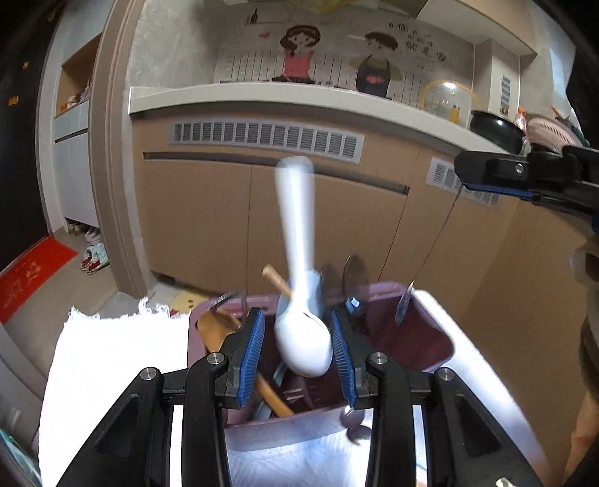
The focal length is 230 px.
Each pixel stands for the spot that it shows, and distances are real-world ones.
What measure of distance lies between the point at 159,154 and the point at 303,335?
0.808 m

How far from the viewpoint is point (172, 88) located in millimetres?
690

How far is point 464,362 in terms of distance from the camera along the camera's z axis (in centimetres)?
24.0

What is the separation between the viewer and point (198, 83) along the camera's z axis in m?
0.846

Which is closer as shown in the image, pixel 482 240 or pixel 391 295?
pixel 391 295

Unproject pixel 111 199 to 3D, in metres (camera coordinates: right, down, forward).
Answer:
(-0.671, -0.200, 0.608)

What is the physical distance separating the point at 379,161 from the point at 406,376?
0.584 m

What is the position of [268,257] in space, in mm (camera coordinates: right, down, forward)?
(-99, 10, 761)

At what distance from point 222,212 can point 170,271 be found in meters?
0.433

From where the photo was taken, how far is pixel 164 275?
1.010m

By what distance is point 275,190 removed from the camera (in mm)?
638

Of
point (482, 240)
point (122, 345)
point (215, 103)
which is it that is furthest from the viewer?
point (482, 240)

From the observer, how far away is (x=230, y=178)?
2.108ft

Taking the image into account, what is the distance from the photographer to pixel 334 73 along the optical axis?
85.8 cm

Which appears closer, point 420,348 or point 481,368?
point 420,348

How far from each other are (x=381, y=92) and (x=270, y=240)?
89.8cm

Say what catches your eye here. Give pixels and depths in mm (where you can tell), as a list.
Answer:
- metal spoon (358, 430): 169 mm
- wooden cabinets (329, 221): 654 mm
- white spoon (301, 329): 109 mm
- wooden spatula (213, 329): 136 mm
- chopstick (275, 280)
- white cloth (111, 360)

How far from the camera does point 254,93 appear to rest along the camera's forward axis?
481 mm
